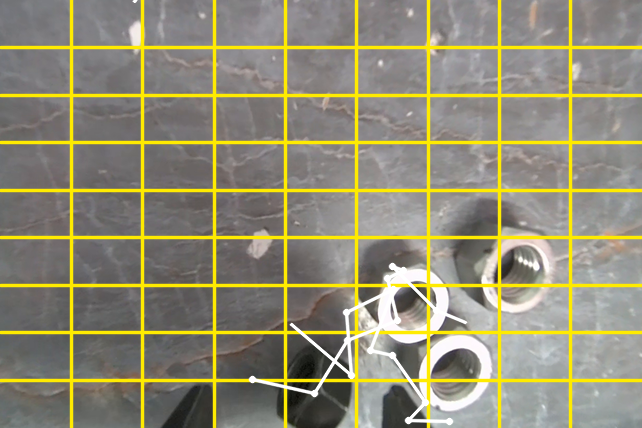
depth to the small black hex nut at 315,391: 9 centimetres.
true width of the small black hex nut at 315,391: 2 centimetres.
